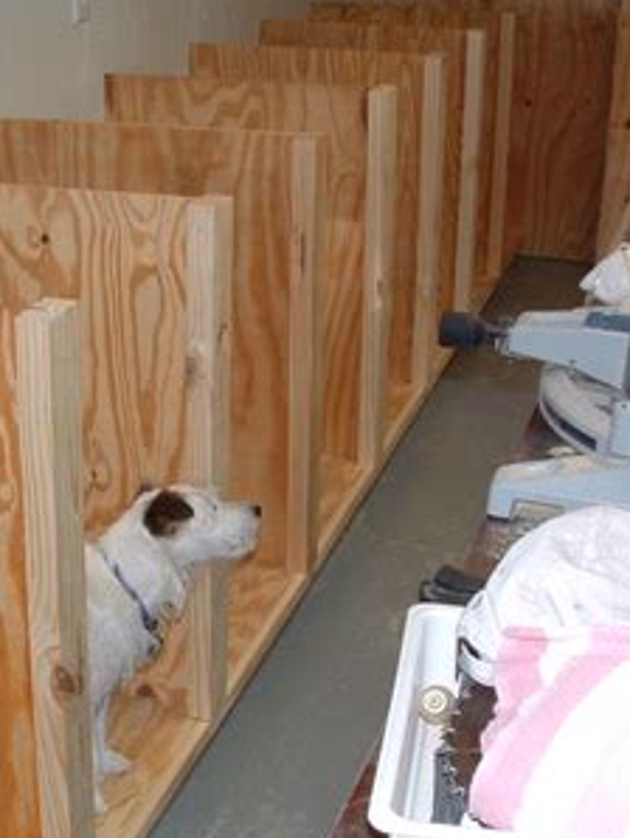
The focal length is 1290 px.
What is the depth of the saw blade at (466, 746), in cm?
83.6
